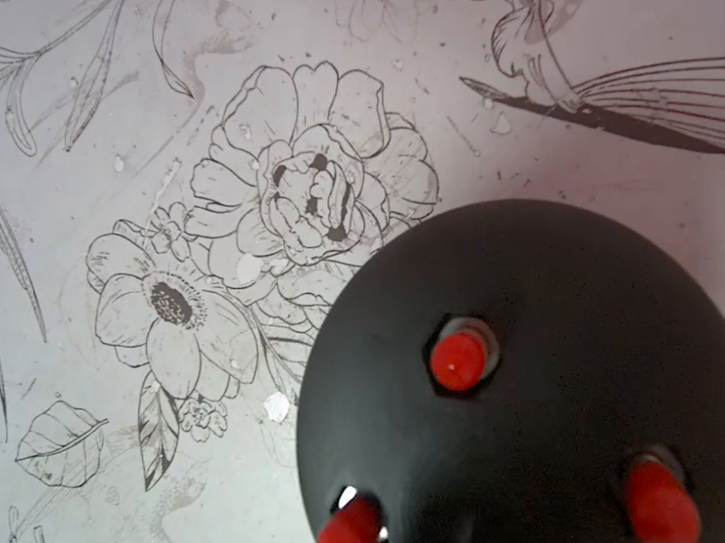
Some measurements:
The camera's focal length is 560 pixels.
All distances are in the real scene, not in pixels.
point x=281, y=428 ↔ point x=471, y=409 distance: 153 millimeters
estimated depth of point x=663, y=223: 194 millimeters
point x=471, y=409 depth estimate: 107 millimeters
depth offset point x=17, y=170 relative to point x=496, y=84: 75 millimeters
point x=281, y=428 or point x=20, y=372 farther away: point x=20, y=372
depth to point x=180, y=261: 259 millimeters
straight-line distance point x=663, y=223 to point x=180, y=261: 199 millimeters
